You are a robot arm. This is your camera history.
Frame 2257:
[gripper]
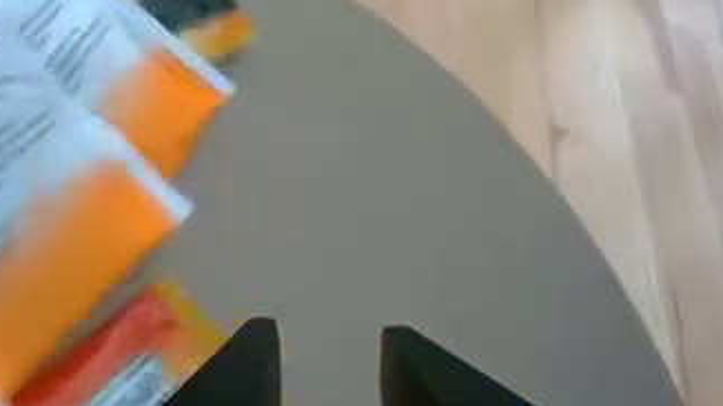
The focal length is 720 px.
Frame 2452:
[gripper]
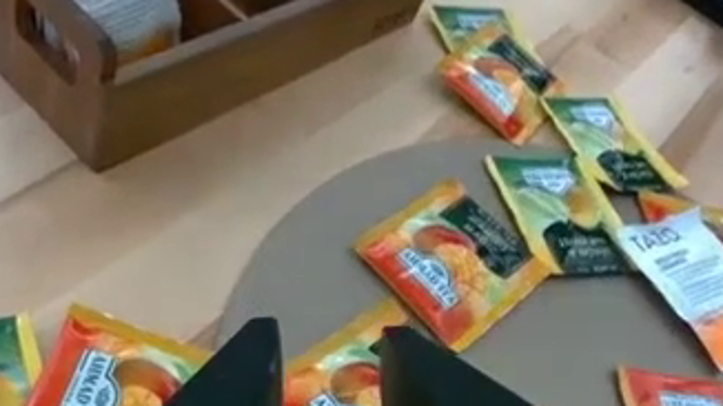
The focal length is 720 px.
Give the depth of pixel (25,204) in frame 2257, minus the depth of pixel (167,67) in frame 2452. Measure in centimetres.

-14.1

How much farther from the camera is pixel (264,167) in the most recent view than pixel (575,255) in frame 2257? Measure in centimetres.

8.4

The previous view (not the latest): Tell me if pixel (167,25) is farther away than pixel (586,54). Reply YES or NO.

NO.

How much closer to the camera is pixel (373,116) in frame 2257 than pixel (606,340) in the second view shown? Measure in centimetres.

11.3

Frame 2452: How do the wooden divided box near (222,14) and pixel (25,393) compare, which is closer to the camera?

pixel (25,393)

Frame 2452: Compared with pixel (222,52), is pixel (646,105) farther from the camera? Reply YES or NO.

YES.

